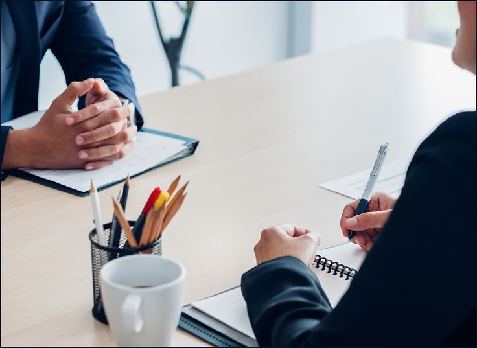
farther one between the spot at x=297, y=115 and the spot at x=306, y=249: the spot at x=297, y=115
the clipboard seen at x=81, y=194 to the mesh pencil holder seen at x=110, y=255 dist: 38 cm
the white coffee mug depth value: 105 cm
depth of the clipboard: 152 cm
sensor-to-mesh pencil holder distance: 115 cm
